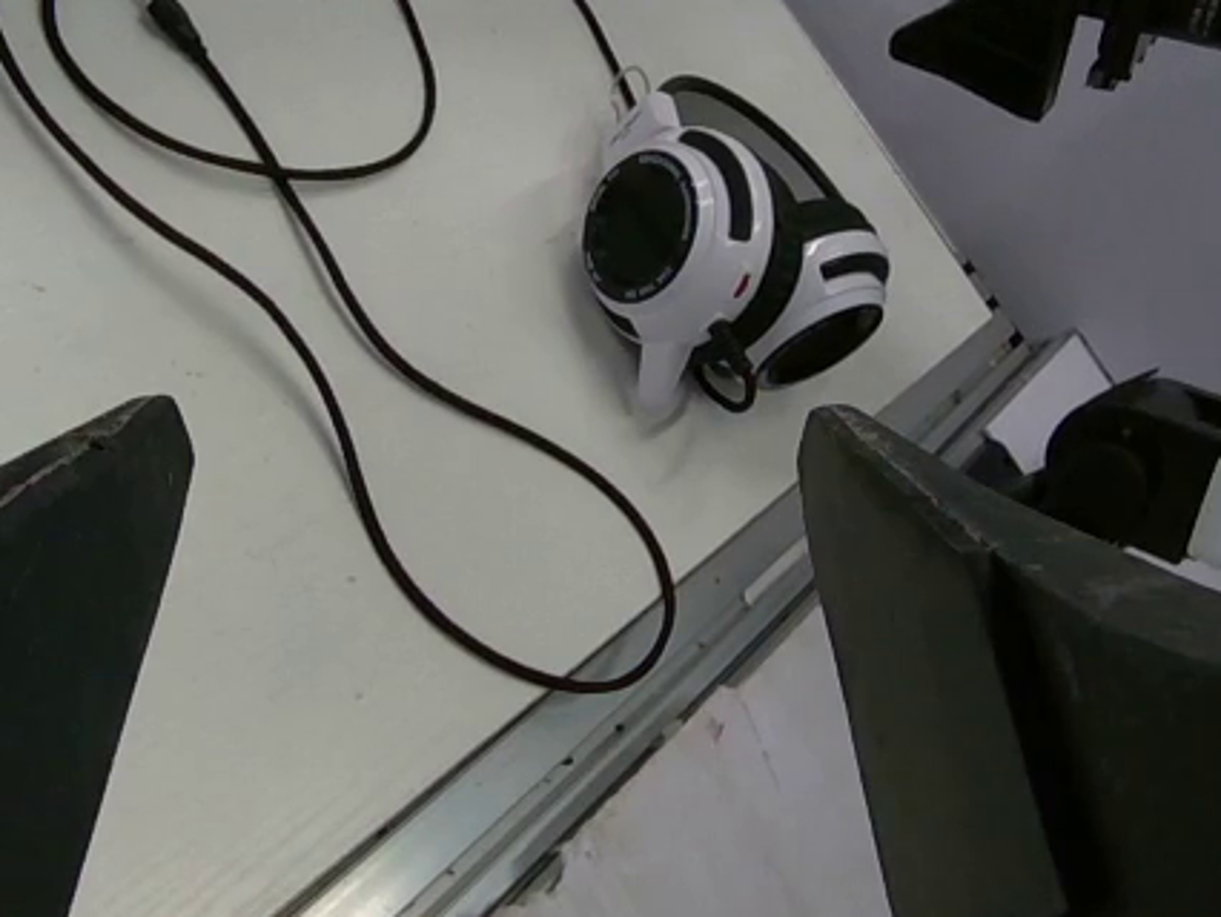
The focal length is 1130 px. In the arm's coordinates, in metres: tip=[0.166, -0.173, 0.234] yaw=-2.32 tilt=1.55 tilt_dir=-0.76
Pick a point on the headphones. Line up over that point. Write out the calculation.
Headphones: at (743, 276)
Going straight down, the gripper lands at: (13, 782)
Gap right in the picture ≈ 0.205 m
Gap up in the picture ≈ 0.210 m
Picture right, in the arm's axes = (cos(yaw), sin(yaw)) = (cos(-2.32), sin(-2.32)) = (-0.681, -0.732)
Picture up, in the arm's axes = (-sin(yaw), cos(yaw)) = (0.732, -0.681)
Move = gap right × picture right + gap up × picture up = 0.205 × (-0.681, -0.732) + 0.210 × (0.732, -0.681) = (0.014, -0.293) m
New position = tip + move = (0.166, -0.173) + (0.014, -0.293) = (0.180, -0.466) m
Length of the move = √(0.014² + (-0.293)²) = 0.293 m
Lined up before moving (within 0.02 m)? 0.293 ≥ 0.02, so no
